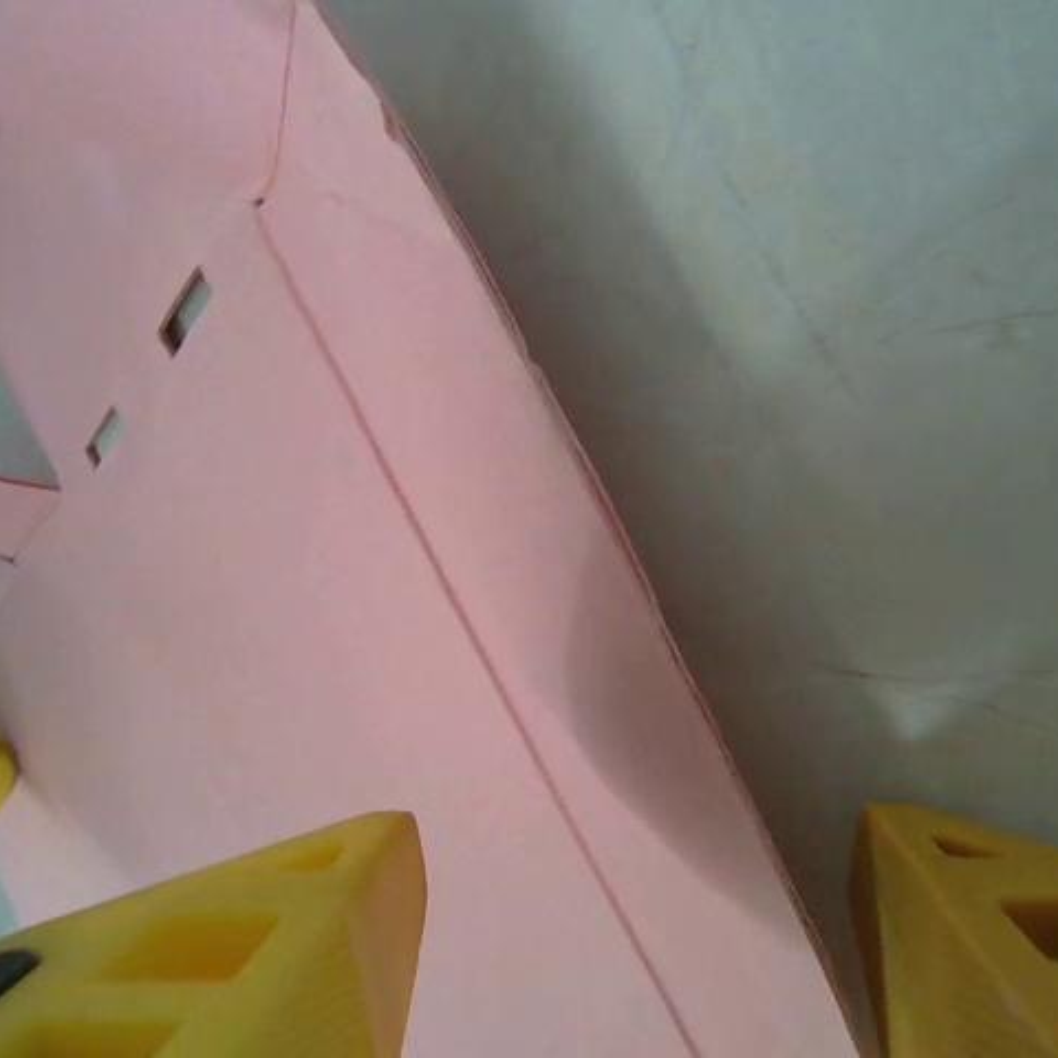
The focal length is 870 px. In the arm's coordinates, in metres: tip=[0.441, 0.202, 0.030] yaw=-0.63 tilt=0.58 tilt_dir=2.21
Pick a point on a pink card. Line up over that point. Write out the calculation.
Pink card: at (256, 618)
Going straight down, the gripper lands at: (705, 782)
Offset right in the picture: about -0.091 m
Offset up in the picture: about 0.001 m
Picture right, in the arm's axes = (cos(yaw), sin(yaw)) = (cos(-0.63), sin(-0.63)) = (0.808, -0.589)
Picture up, in the arm's axes = (-sin(yaw), cos(yaw)) = (0.589, 0.808)
Move = offset right * picture right + offset up * picture up = -0.091 * (0.808, -0.589) + 0.001 * (0.589, 0.808) = (-0.073, 0.054) m
Goal = tip + move = (0.441, 0.202) + (-0.073, 0.054) = (0.368, 0.256) m
Length of the move = sqrt((-0.073)^2 + 0.054^2) = 0.091 m
Already lined up (within 0.02 m)? 0.091 >= 0.02, so no
